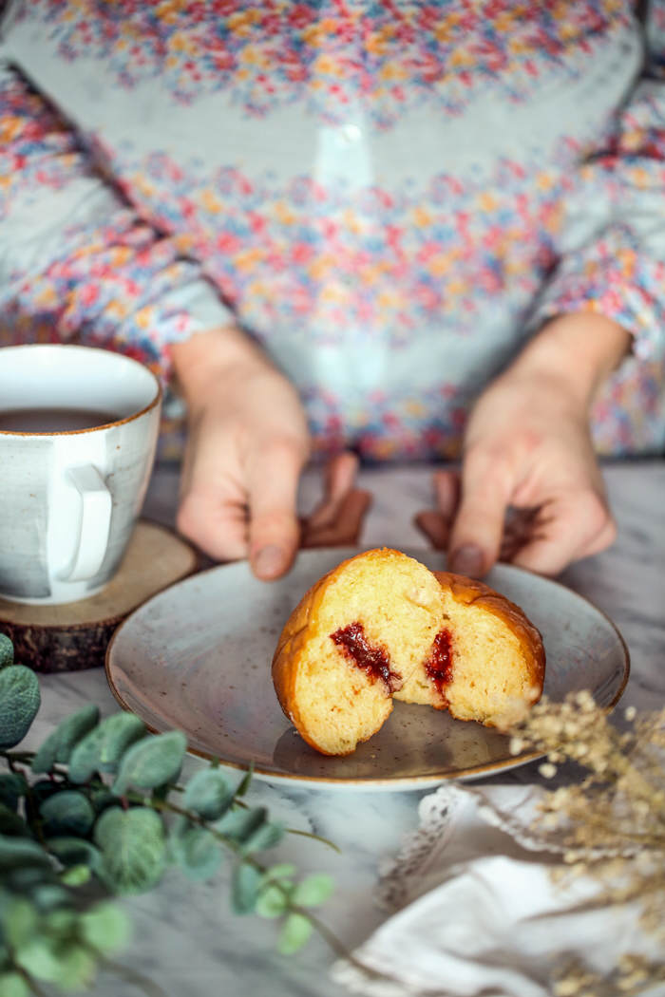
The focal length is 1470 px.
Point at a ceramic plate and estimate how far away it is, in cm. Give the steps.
Pixel: (246, 719)
Edge pixels: (106, 671), (625, 683)
Size in pixels = √((625 − 106)² + (683 − 671)²) = 519 px
True size ≈ 20.8 cm
Distance = focal length × true size / size in pixels = 1470 × 20.8 / 519 = 58.9 cm
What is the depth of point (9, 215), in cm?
75.2
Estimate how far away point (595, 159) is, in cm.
79.8
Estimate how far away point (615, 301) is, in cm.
76.5
